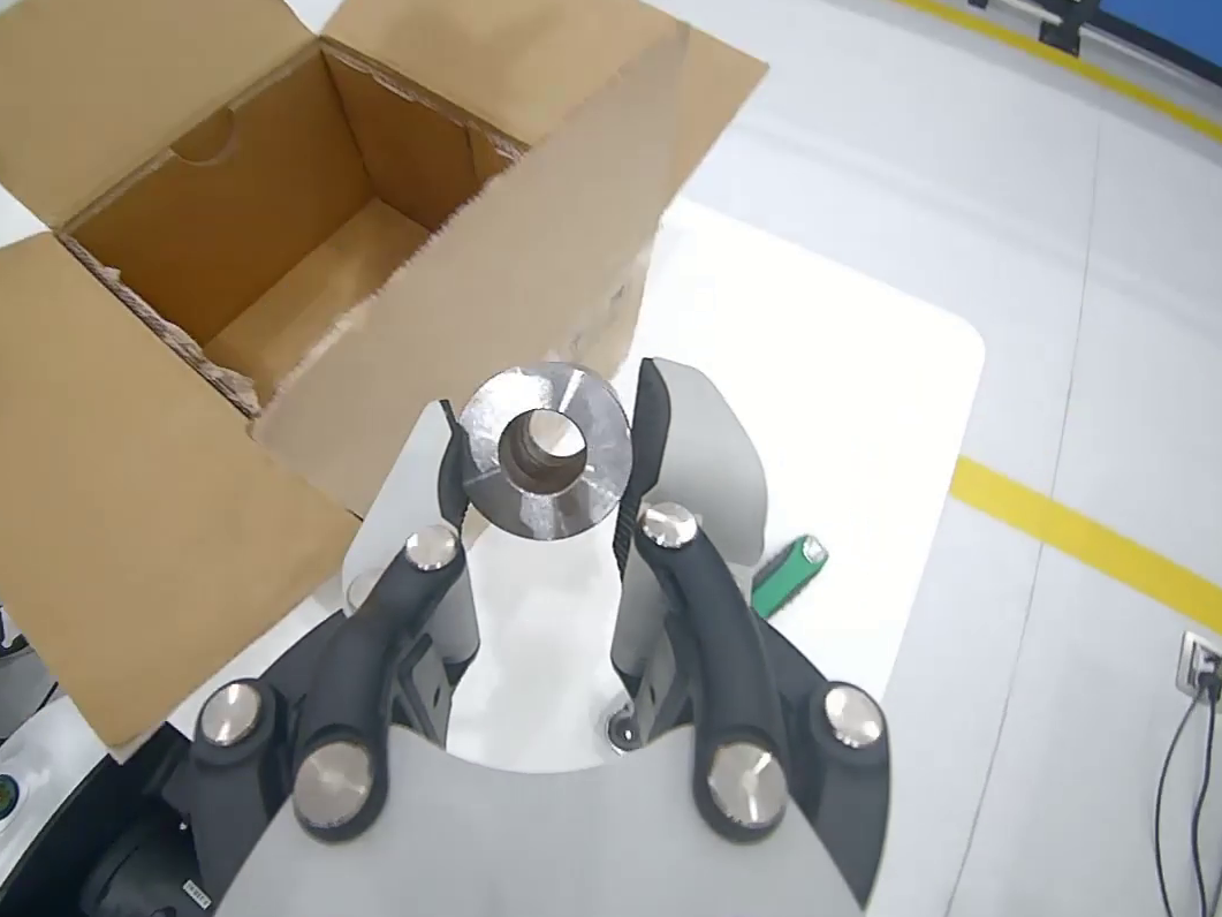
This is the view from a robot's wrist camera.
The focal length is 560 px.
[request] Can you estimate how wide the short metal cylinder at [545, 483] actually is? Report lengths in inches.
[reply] 1.3 in
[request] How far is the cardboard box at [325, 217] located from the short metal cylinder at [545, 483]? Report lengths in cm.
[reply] roughly 48.4 cm
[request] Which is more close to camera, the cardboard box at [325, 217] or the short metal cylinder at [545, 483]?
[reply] The short metal cylinder is the nearer one.
